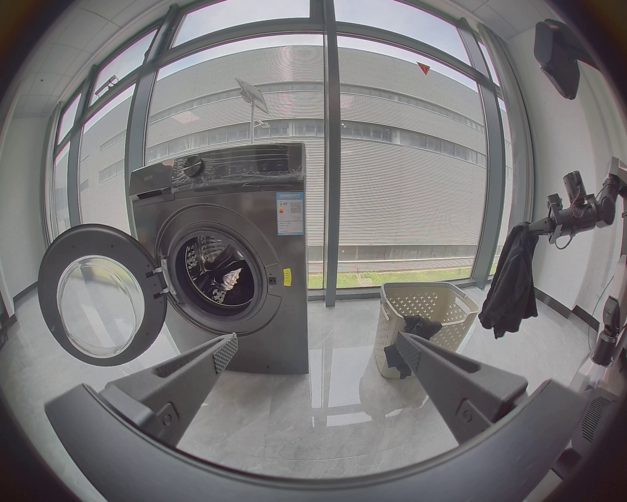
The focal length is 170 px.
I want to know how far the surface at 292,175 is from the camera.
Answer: 39.2 cm
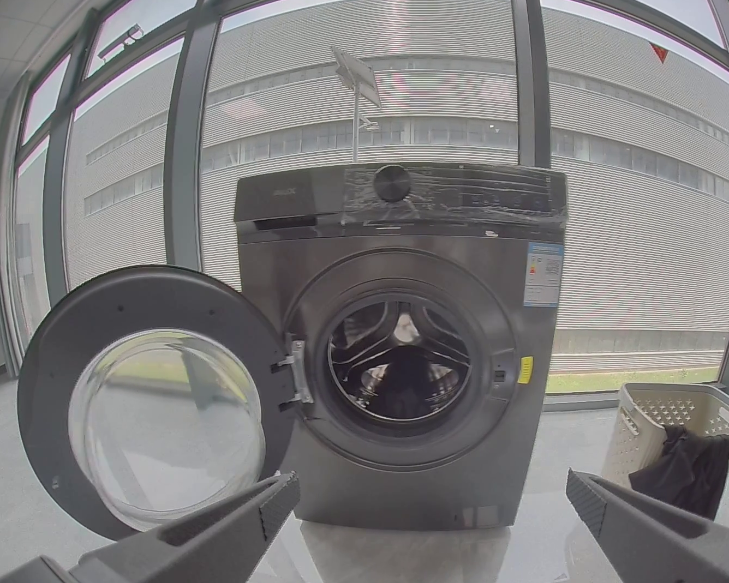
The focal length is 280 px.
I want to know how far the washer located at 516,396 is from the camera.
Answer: 46.4 cm
